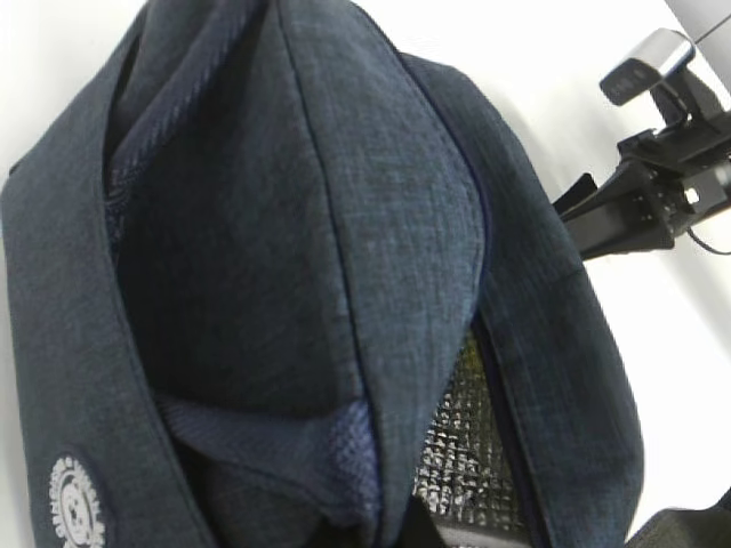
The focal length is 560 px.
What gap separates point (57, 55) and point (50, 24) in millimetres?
22

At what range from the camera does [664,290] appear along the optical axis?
47.3 centimetres

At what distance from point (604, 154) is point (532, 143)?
8.2 cm

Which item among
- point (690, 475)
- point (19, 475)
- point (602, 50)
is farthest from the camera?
point (602, 50)

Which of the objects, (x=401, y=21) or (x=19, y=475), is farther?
(x=401, y=21)

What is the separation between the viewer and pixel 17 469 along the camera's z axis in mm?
246

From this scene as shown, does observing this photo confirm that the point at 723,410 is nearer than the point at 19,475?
No

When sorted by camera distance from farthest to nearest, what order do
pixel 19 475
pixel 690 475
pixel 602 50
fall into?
pixel 602 50
pixel 690 475
pixel 19 475

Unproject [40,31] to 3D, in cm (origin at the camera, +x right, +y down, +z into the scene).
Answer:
(-18.5, -12.8, 32.3)

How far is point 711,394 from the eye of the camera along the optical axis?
0.45 metres

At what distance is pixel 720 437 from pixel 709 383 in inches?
1.67

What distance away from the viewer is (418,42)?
456 mm

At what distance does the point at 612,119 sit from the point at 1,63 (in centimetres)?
48.5

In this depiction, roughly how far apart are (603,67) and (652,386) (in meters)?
0.31

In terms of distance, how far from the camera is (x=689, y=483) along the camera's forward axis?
405mm

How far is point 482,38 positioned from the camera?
0.49 meters

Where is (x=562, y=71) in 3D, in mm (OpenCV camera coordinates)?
(183, -171, 525)

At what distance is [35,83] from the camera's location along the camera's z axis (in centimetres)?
31.0

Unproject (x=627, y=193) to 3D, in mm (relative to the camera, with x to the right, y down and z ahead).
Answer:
(169, -40, 365)

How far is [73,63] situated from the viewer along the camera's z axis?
1.057 feet

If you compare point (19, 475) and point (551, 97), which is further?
point (551, 97)

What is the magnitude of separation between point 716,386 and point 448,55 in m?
0.34

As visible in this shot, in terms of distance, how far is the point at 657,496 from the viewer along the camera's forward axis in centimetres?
39.0
